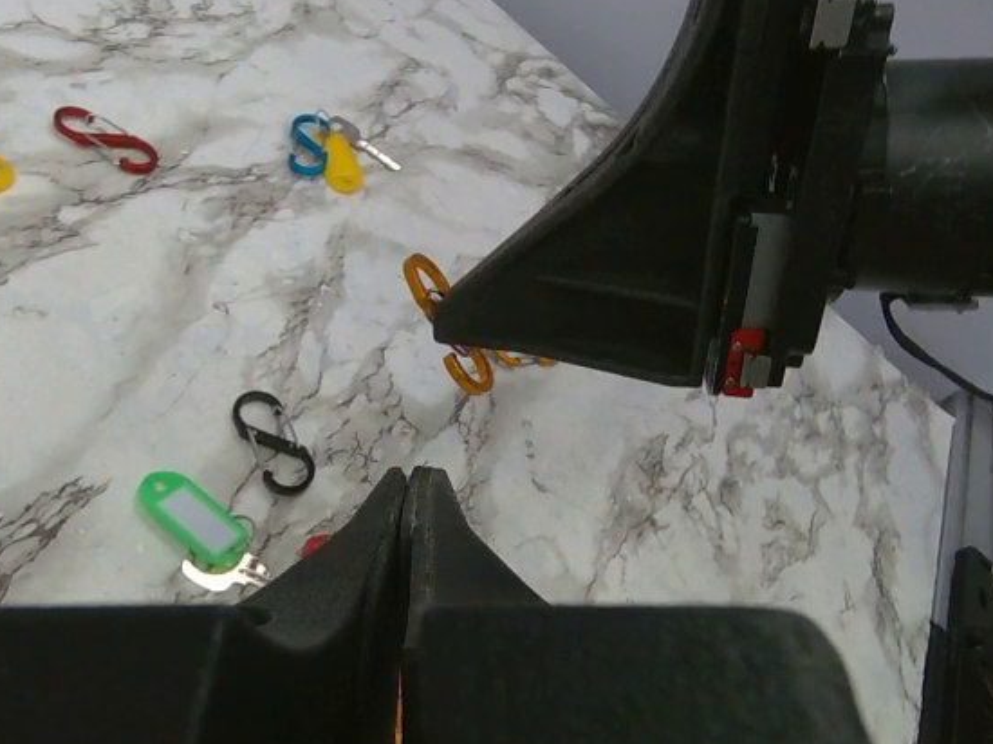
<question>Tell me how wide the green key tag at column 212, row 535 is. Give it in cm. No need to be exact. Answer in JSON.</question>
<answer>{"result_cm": 2}</answer>
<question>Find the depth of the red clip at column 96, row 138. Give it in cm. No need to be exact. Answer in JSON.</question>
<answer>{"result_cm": 35}</answer>
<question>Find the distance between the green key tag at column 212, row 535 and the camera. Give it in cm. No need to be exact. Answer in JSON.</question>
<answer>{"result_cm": 27}</answer>
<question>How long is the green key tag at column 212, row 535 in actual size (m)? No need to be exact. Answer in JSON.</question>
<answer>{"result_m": 0.05}</answer>
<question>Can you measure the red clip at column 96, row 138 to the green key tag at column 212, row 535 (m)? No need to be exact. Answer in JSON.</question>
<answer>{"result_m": 0.21}</answer>
